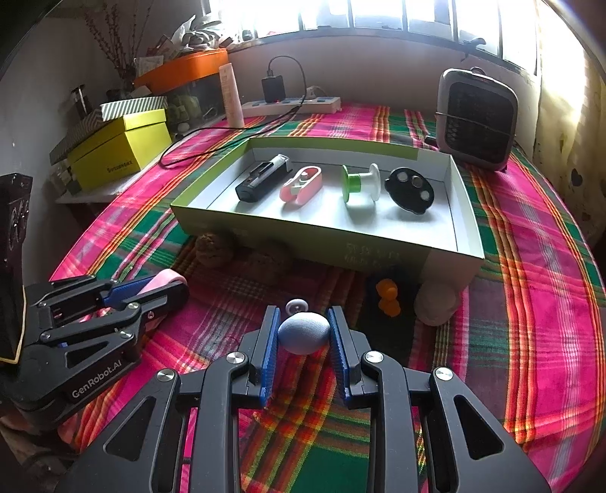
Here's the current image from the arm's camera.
### Please verify whether the lens is less than 30 cm from the black disc at (409, 190). Format: JSON
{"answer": true}

### Estimate depth: the power strip at (292, 104). [cm] Format: JSON
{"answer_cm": 43.0}

### When you look at this photo, can you tell me which of the two, the green-rimmed open box at (265, 142) or the pink clip at (301, 186), is positioned farther away from the camera that took it? Format: JSON
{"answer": "green-rimmed open box"}

### How far off is the power strip at (292, 104) from the pink clip at (301, 186)? [cm] Format: JSON
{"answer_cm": 34.6}

### What's the z-distance of the small white button at (296, 305) from the camera? [cm] Format: JSON
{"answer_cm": 12.0}

### which one closer to camera, the spot at (452, 145) or the spot at (434, 363)? Format: JSON
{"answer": "spot at (434, 363)"}

### Compute the norm of the vector from the spot at (289, 200) to the black disc at (409, 190). [cm] Format: JSON
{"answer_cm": 10.9}

### does the heater at (475, 118) exceed 9 cm in distance from the camera
Format: JSON
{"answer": true}

